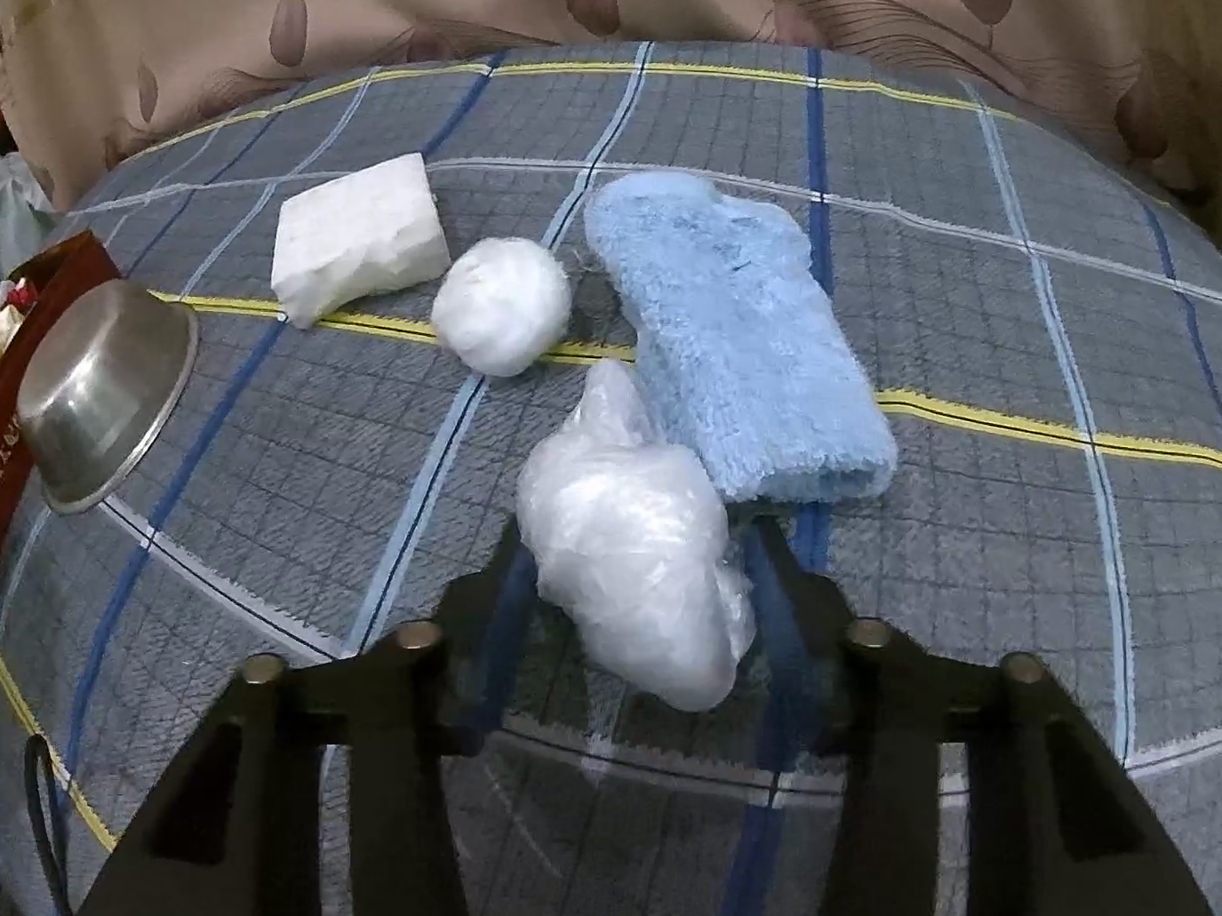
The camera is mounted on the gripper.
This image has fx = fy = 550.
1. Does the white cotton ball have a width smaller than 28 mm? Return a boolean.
false
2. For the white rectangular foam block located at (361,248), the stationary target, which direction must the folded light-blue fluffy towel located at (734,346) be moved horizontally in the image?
left
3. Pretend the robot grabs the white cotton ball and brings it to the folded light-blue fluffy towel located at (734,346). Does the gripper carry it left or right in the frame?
right
